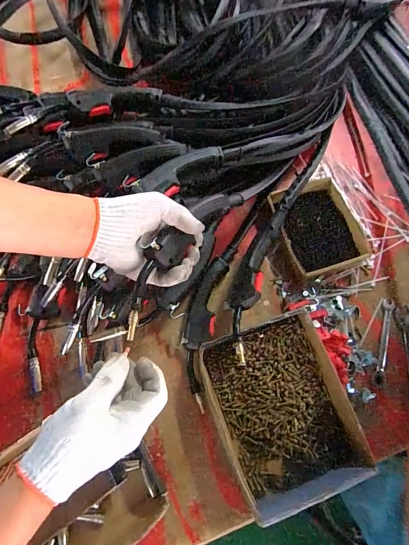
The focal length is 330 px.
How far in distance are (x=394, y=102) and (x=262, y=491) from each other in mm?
799

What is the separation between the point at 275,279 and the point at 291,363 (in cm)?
15.0

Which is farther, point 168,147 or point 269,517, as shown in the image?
point 168,147

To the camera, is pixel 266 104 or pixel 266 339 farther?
pixel 266 104

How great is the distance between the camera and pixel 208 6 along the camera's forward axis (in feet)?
2.656

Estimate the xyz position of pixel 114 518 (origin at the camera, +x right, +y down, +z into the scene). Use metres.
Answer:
(-0.131, 0.358, 0.478)

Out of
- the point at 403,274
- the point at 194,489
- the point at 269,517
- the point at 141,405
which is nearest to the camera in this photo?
the point at 141,405

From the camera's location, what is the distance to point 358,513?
57.9 cm

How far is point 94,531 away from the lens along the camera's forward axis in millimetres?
467

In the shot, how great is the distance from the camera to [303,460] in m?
0.509

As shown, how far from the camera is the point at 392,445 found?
0.529 m

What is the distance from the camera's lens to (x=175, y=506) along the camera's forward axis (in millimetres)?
493

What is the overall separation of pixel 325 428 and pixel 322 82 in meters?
0.655

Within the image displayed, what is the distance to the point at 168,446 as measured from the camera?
1.706ft

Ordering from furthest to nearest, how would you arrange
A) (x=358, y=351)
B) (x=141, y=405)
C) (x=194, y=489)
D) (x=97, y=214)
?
(x=358, y=351), (x=194, y=489), (x=97, y=214), (x=141, y=405)

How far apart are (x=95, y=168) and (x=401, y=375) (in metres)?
0.618

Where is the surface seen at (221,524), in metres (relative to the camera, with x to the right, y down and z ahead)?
(0.026, 0.371, 0.484)

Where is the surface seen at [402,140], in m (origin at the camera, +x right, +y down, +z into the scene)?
(0.419, -0.281, 0.697)

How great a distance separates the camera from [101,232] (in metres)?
0.362

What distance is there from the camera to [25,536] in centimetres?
27.7

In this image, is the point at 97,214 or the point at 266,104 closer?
the point at 97,214

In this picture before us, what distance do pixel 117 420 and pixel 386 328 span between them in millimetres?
494

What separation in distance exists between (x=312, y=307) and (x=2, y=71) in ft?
2.813
